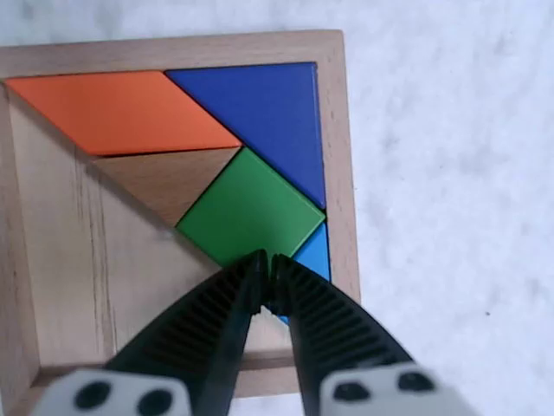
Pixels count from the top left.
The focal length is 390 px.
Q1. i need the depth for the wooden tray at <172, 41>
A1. 13.0 cm

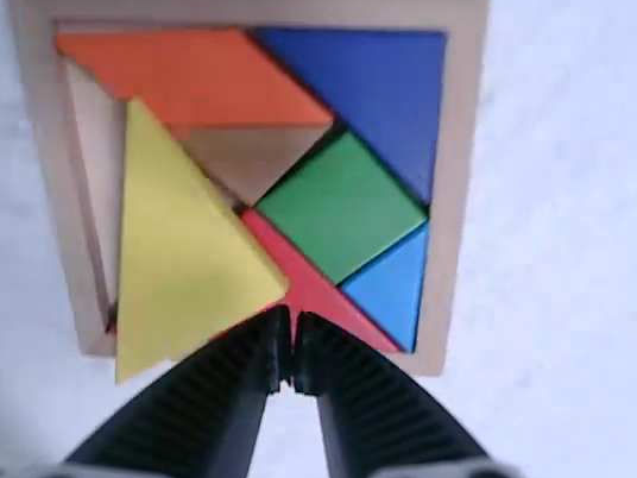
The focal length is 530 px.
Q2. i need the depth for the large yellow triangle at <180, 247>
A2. 16.1 cm

